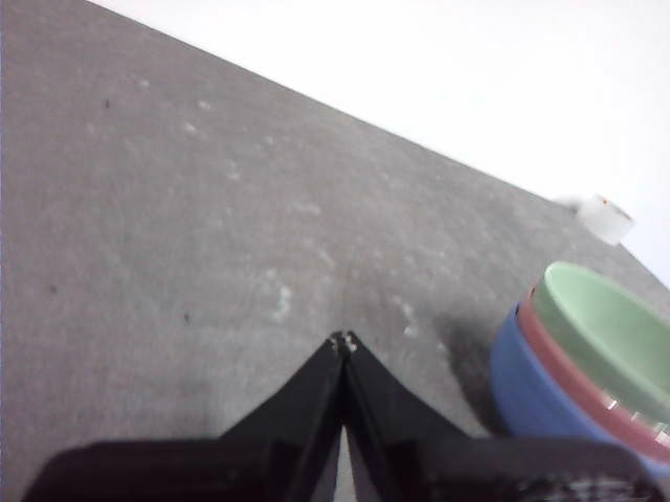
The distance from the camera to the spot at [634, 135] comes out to 1.024 m.
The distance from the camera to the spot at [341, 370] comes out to 0.110 m.
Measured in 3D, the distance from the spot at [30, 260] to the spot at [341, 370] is 0.247 m.
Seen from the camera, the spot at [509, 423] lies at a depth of 0.328 m.
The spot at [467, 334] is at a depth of 0.457 m.
